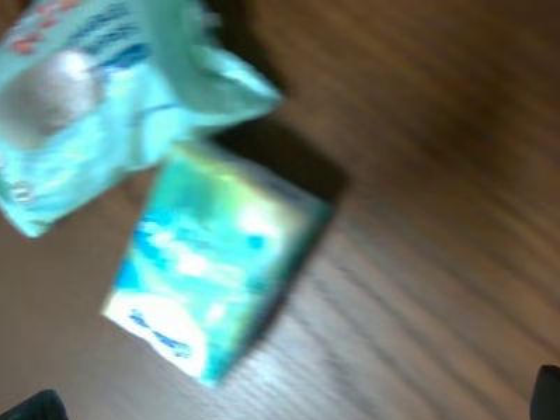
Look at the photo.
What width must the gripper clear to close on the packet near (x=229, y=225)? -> 5.2 cm
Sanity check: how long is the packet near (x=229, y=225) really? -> 7.3 cm
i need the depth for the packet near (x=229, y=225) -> 14.2 cm
